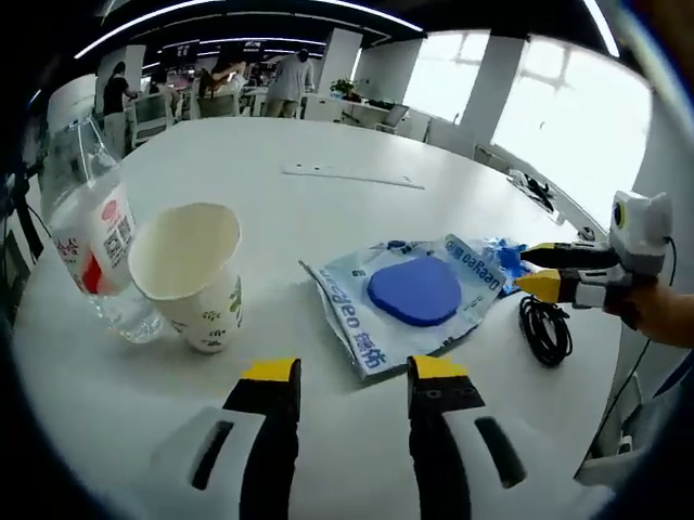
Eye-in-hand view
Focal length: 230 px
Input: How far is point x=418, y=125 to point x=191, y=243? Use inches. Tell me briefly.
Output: Around 164.7 inches.
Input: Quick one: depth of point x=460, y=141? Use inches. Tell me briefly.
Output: Somewhere near 57.5 inches.
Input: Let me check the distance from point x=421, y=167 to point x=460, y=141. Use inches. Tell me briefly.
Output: Somewhere around 49.4 inches.
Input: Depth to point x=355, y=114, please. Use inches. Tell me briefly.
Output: Looks like 115.7 inches.
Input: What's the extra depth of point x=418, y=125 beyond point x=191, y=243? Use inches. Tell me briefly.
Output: 128.9 inches more distance.
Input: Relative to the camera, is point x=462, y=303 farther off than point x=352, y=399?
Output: Yep.
